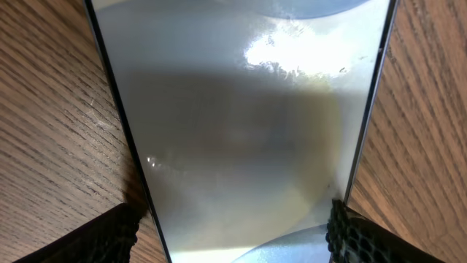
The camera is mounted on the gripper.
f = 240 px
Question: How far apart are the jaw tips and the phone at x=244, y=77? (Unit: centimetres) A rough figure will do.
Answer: 6

